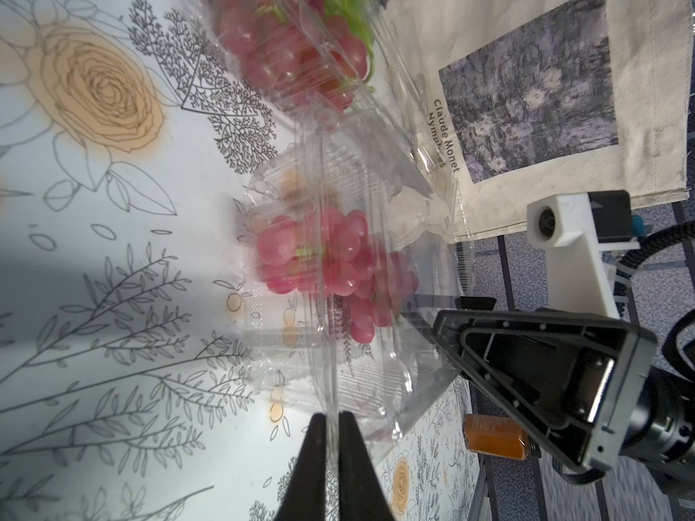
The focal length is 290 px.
### From the camera's point of view, is the spot at (99, 328) more than 200 mm away? Write 1 for yes and 0 for no.
0

### Give me the difference in range between the spot at (273, 477) and the spot at (115, 448), the first being farther.
Roughly 54 mm farther from the camera.

### how far past the spot at (481, 373) is the spot at (535, 191), depth-wise
That's about 300 mm.

### Work out how far the spot at (568, 261) is from the camera's viewpoint.
It's 196 mm away.

### Say the depth of the spot at (167, 41).
About 121 mm.

